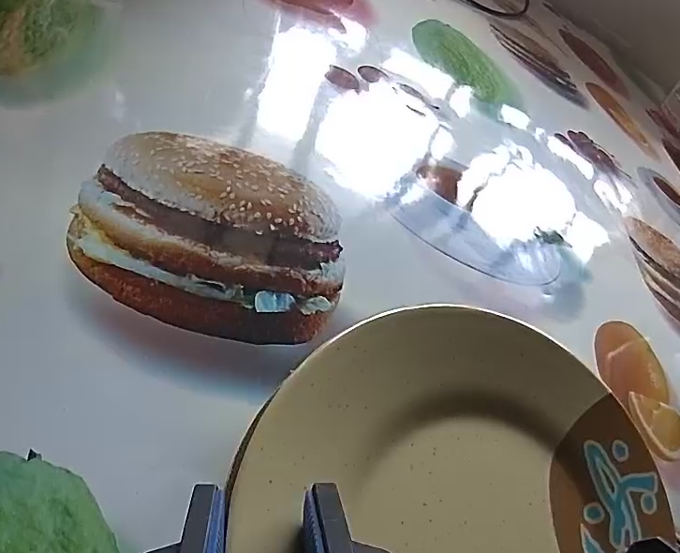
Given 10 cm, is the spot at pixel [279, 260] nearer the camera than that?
No
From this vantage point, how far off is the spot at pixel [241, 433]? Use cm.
Around 15.5 cm
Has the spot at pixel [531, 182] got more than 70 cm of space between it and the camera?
No
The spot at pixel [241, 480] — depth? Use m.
Around 0.115 m
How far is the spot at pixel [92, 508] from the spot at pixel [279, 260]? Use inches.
Around 4.0 in
